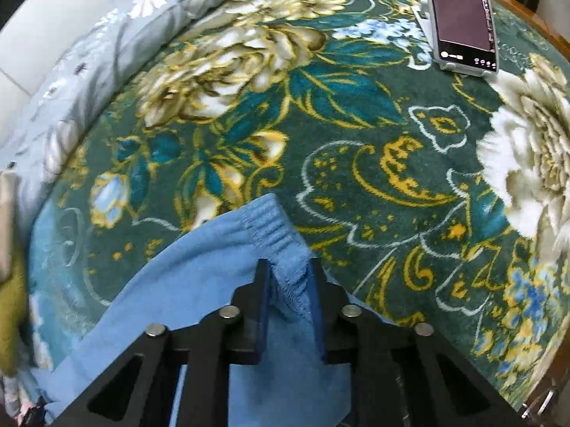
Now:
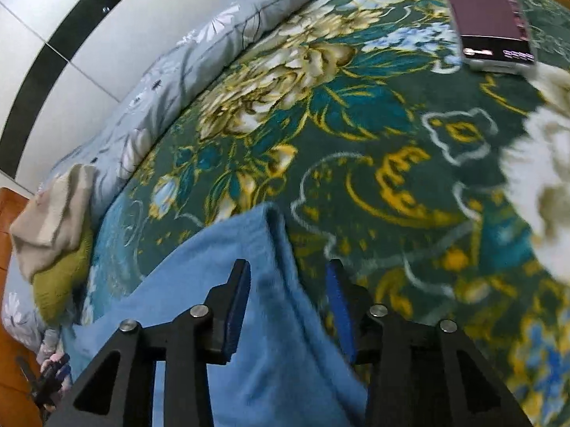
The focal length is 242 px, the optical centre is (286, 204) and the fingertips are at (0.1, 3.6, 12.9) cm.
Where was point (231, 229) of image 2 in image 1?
[235, 227]
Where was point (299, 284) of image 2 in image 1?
[331, 275]
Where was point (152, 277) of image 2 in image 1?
[128, 295]
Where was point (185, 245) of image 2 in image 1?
[167, 252]
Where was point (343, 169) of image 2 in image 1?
[346, 157]
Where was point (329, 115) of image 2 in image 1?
[315, 101]
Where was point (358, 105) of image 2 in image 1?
[345, 93]
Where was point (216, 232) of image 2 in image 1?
[214, 232]
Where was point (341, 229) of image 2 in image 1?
[360, 216]
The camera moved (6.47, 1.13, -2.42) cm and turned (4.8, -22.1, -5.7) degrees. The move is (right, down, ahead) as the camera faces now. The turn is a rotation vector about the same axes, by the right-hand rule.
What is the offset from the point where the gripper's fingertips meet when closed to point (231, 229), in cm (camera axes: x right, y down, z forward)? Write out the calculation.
Same point in image 1: (235, 227)
Lens distortion: small
Without the rotation = (235, 227) rotated by (-4.8, 22.1, 5.7) degrees = (326, 247)
Shift in x = 326 − 231 = 95 px
Pixels from centre = 326 − 286 = 40 px
Depth = (focal length × move right − pixels from centre × move ahead) ÷ shift = (242 × 6.47 − 40 × (-2.42)) ÷ 95 = (1565.74 − (-96.8)) ÷ 95 = 1662.54 ÷ 95 = 17.5 cm
Right of the camera = (x − centre x) × depth ÷ focal length = (231 − 286) × 17.5 ÷ 242 = -4.0 cm
Down from the camera = (y − centre y) × depth ÷ focal length = (229 − 204) × 17.5 ÷ 242 = 1.8 cm
From the fingertips = (right, down, depth) − fingertips = (-4.0, 1.8, 17.5) − (0.1, 3.6, 12.9) = (-4.1, -1.8, 4.6) cm
Is that point where the fingertips would close? no
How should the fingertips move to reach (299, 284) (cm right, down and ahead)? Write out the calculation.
Same point in image 1: (331, 275)
Lens distortion: small
Without the rotation = (331, 275) rotated by (-4.8, 22.1, 5.7) degrees = (434, 322)
Shift in x = 434 − 299 = 135 px
Pixels from centre = 434 − 286 = 148 px
Depth = (focal length × move right − pixels from centre × move ahead) ÷ shift = (242 × 6.47 − 148 × (-2.42)) ÷ 135 = (1565.74 − (-358.16)) ÷ 135 = 1923.9 ÷ 135 = 14.3 cm
Right of the camera ≈ 0.8 cm
Down from the camera ≈ 4.9 cm
From the fingertips = (right, down, depth) − fingertips = (0.8, 4.9, 14.3) − (0.1, 3.6, 12.9) = (0.7, 1.3, 1.4) cm
Is that point where the fingertips would close? maybe
